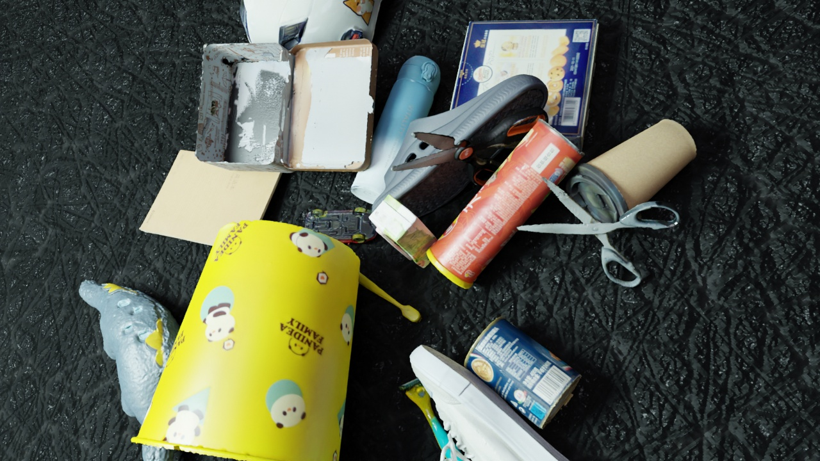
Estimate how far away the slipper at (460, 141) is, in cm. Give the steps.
Edges: (373, 209), (517, 75)
Actual size across the line of sight ~ 25.2 cm
Size in pixels = sqrt((517 - 373)**2 + (209 - 75)**2) = 197 px
Focal length ~ 590 px
Depth = focal length * actual size / size in pixels = 590 * 25.2 / 197 = 75.5 cm
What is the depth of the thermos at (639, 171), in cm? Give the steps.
Edges: (578, 204), (689, 133)
Actual size across the line of sight ~ 15.8 cm
Size in pixels = sqrt((689 - 578)**2 + (204 - 133)**2) = 132 px
Depth = focal length * actual size / size in pixels = 590 * 15.8 / 132 = 70.6 cm
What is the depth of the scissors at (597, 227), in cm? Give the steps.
Edges: (526, 224), (637, 285)
Actual size across the line of sight ~ 14.4 cm
Size in pixels = sqrt((637 - 526)**2 + (285 - 224)**2) = 127 px
Depth = focal length * actual size / size in pixels = 590 * 14.4 / 127 = 66.9 cm
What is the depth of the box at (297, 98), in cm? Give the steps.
Edges: (198, 104), (374, 103)
Actual size across the line of sight ~ 24.9 cm
Size in pixels = sqrt((374 - 198)**2 + (104 - 103)**2) = 176 px
Depth = focal length * actual size / size in pixels = 590 * 24.9 / 176 = 83.5 cm
